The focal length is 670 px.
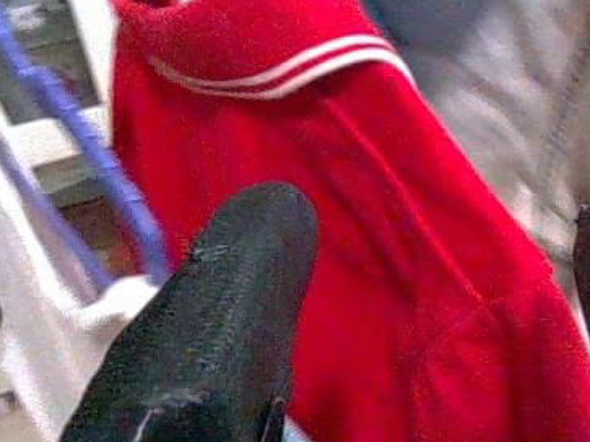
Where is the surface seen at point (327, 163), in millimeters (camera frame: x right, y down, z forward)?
(9, -15, 174)

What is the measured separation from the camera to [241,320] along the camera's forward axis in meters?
0.070

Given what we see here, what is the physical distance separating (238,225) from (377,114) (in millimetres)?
86

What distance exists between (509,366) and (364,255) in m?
0.047

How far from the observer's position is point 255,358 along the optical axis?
7.1 centimetres

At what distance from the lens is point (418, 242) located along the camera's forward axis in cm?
15.9

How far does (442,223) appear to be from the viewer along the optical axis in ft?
0.508

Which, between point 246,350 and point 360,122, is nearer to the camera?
point 246,350

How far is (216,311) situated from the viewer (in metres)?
0.070

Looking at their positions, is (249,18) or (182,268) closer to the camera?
(182,268)

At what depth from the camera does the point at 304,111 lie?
17.5 centimetres

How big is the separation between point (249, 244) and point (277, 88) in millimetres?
102

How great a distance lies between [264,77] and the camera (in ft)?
0.586

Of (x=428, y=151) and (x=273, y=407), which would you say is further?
(x=428, y=151)

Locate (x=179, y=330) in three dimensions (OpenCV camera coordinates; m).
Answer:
(-0.011, 0.011, 0.069)

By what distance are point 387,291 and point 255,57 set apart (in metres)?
0.072

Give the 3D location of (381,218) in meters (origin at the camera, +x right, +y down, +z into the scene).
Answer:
(0.022, 0.000, 0.166)

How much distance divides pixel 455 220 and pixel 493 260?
1.3 cm

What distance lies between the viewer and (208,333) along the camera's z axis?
6.8 cm

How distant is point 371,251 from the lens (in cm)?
17.1
